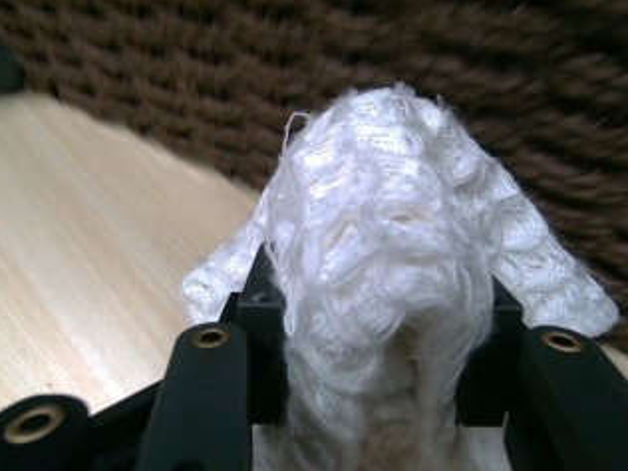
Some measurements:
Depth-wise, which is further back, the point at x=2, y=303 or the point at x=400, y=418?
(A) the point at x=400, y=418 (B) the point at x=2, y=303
B
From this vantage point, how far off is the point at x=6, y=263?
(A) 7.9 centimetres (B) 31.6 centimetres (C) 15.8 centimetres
C
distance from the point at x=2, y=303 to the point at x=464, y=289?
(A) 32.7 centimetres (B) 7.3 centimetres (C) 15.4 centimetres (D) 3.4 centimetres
C
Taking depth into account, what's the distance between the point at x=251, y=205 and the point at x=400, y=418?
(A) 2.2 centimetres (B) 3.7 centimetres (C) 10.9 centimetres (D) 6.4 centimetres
C
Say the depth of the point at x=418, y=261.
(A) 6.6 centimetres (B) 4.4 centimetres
A
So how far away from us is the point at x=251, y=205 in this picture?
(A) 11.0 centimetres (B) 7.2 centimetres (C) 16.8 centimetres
C
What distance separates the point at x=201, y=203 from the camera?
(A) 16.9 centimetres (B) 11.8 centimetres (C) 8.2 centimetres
A
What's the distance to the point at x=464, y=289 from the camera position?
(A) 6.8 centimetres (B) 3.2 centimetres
A
